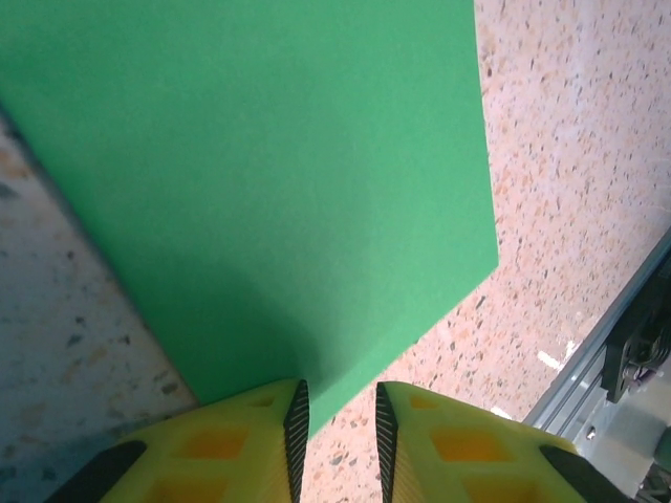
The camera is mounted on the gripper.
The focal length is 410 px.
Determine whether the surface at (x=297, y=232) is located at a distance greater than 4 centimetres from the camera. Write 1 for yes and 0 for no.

1

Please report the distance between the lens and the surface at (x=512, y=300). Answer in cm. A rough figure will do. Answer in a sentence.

Seen from the camera, the surface at (x=512, y=300) lies at a depth of 15 centimetres.

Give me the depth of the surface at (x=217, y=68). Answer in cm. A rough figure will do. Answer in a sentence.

The surface at (x=217, y=68) is at a depth of 6 centimetres.

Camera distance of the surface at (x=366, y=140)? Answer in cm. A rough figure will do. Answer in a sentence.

In camera coordinates, the surface at (x=366, y=140) has a depth of 9 centimetres.

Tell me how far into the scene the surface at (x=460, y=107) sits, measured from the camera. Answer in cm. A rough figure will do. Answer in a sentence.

The camera sees the surface at (x=460, y=107) at a depth of 10 centimetres.

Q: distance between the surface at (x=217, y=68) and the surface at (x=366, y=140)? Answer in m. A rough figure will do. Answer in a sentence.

The Euclidean distance from the surface at (x=217, y=68) to the surface at (x=366, y=140) measures 0.03 metres.

